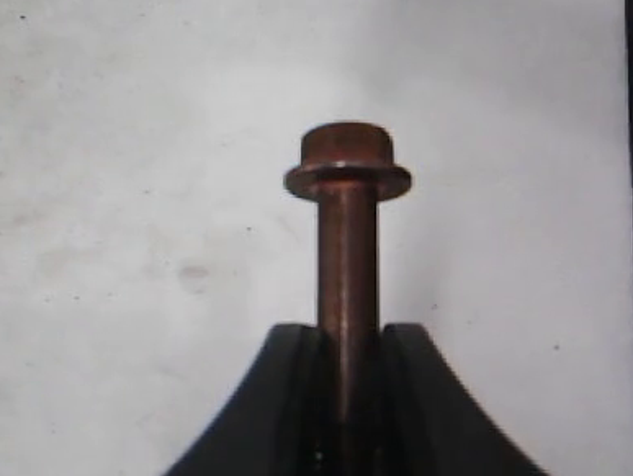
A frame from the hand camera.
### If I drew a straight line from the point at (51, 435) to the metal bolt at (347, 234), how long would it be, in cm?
About 13.9 cm

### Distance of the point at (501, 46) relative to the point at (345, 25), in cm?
About 5.2 cm

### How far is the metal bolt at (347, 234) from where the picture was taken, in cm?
About 11.7 cm

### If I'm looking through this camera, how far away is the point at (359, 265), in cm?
About 11.6 cm

